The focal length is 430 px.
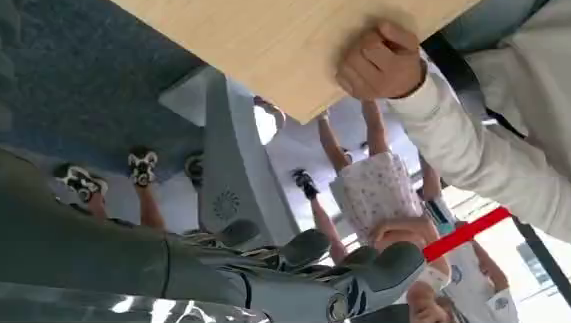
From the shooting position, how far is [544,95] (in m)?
0.81

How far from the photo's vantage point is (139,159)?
6.056ft

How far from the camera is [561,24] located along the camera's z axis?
801mm

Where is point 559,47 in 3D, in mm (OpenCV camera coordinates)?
(528, -220, 798)

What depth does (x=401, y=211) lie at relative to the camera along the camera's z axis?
1.53 meters

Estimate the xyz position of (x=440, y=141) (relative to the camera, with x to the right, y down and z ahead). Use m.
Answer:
(0.234, -0.030, 0.642)

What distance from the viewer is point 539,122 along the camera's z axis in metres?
0.83

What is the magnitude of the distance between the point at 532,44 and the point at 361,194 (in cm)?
87.4

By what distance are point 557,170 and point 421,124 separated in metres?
0.35

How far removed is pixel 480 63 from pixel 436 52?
97 millimetres

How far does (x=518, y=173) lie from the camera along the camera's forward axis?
0.71m

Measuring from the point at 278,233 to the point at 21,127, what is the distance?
96.8 centimetres

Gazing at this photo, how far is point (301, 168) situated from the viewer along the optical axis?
2689 mm

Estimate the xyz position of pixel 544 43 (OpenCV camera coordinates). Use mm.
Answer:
(506, -231, 811)

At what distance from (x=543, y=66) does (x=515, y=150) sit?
0.22m

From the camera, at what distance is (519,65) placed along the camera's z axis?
85.0cm

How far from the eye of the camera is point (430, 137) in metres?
0.64
